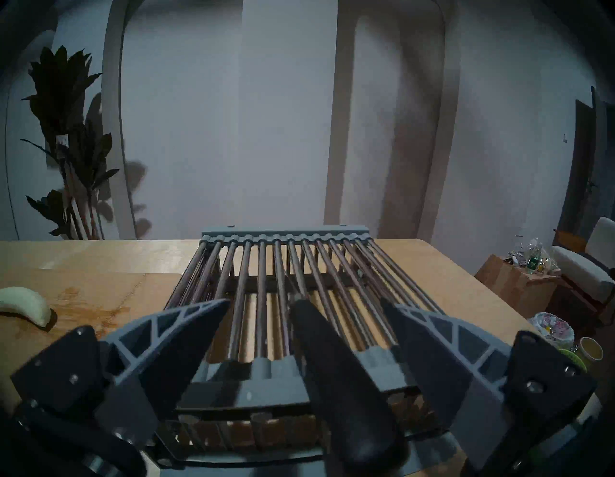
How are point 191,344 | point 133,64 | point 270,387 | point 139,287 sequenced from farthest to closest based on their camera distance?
point 133,64
point 139,287
point 270,387
point 191,344

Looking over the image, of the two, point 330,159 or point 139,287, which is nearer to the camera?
point 139,287

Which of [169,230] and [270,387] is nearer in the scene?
[270,387]

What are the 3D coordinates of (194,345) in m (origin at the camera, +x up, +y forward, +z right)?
(-0.041, 0.084, -0.042)

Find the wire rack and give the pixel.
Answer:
(283, 283)

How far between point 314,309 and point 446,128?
1.758 m

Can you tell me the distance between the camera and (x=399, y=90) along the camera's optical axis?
1406 mm

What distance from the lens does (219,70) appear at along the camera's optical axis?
1.245 m

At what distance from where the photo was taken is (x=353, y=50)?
4.235 ft

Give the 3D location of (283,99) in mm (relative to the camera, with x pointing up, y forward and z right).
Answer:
(746, 1198, -109)

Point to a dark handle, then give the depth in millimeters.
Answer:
(339, 383), 69 millimeters

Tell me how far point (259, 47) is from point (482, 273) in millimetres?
1886

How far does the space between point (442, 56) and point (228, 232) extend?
191.9 centimetres

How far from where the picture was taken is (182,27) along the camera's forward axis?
43.98 inches

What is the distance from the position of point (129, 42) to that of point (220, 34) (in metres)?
0.593

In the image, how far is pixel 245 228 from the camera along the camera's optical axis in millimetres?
296

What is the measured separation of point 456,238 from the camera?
5.343ft

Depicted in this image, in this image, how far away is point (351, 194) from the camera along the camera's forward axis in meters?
1.633

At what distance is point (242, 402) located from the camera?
0.095 metres
